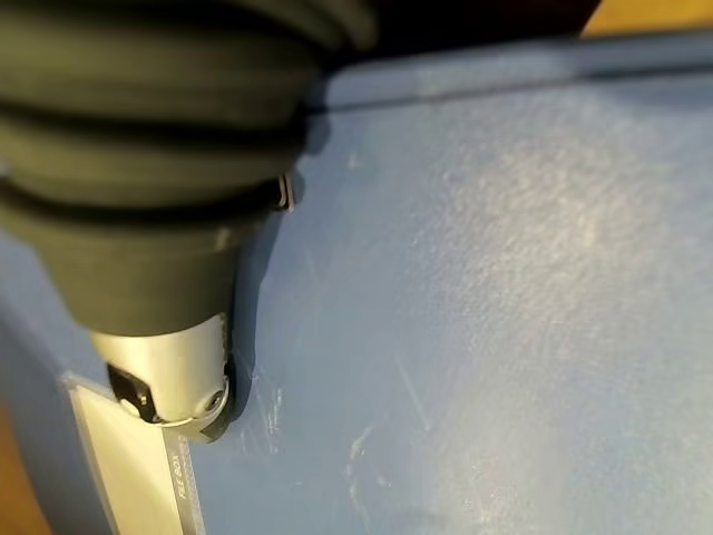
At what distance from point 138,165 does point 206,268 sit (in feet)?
0.08

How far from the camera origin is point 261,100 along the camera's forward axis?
2.41 inches

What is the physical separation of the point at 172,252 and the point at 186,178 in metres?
0.01

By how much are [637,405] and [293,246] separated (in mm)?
81

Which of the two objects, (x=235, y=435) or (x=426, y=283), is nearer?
(x=426, y=283)

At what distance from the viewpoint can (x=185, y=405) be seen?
116 millimetres

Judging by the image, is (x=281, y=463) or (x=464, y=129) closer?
(x=464, y=129)

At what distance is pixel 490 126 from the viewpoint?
0.214 ft

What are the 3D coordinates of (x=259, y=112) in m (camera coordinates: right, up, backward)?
(-0.014, 0.030, -0.063)

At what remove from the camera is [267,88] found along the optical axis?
60mm

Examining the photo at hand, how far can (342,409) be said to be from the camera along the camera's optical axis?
121 millimetres

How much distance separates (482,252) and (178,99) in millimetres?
61

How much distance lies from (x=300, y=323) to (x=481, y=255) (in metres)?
0.06

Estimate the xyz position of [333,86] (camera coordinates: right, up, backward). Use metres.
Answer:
(-0.001, 0.040, -0.072)

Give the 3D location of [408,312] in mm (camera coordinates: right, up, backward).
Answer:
(16, -7, -83)

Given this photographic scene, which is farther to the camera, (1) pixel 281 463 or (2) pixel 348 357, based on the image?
(1) pixel 281 463

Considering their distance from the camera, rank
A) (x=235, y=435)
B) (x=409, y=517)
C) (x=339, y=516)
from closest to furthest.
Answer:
(x=409, y=517), (x=339, y=516), (x=235, y=435)

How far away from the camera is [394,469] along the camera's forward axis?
0.10 meters

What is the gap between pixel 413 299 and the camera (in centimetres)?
8.1

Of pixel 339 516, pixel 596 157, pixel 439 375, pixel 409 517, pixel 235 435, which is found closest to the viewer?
pixel 596 157

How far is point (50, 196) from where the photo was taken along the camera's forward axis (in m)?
0.06

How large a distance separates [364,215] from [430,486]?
0.253ft

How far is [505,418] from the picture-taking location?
8.3 centimetres
